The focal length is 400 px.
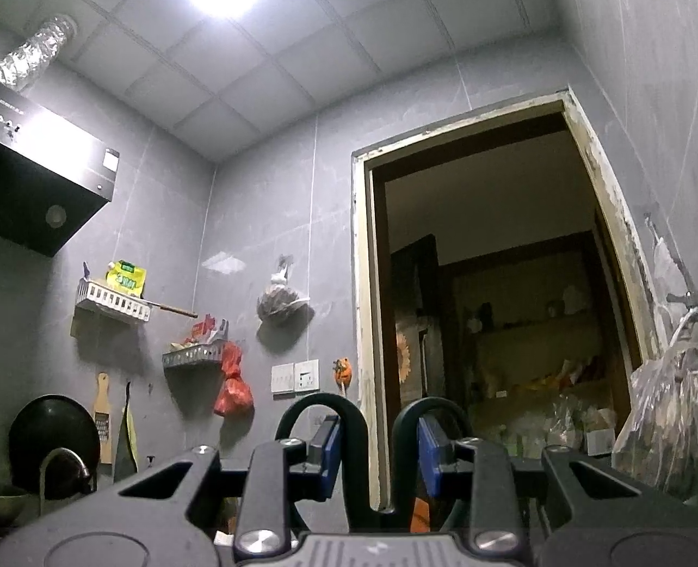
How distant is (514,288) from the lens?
7.309 ft

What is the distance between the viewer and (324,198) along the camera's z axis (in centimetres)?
138.8

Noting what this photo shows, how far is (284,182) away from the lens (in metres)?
1.542

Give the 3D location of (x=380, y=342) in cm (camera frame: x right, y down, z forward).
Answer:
(8.9, 16.6, 113.1)

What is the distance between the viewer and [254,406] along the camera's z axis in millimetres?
1219

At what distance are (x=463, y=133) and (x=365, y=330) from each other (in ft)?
2.333

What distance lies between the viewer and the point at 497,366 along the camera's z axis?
6.904 feet

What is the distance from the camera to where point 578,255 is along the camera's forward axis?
6.773ft

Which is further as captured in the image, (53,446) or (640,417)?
(53,446)

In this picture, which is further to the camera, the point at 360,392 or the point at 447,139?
the point at 447,139

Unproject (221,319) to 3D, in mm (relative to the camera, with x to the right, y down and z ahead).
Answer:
(-452, 121, 1385)

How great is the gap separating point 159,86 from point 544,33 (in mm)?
1492

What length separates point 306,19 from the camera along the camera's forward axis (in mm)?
1196

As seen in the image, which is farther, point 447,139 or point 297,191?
point 297,191

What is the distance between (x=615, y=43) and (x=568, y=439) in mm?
1827

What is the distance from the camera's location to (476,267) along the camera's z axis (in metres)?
2.332

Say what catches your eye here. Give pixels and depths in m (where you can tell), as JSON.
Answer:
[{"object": "plastic bag", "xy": [684, 417], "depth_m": 0.402}, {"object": "range hood", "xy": [15, 189]}, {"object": "doorway", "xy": [494, 330], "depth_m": 2.192}]

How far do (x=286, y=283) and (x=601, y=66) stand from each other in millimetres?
1188
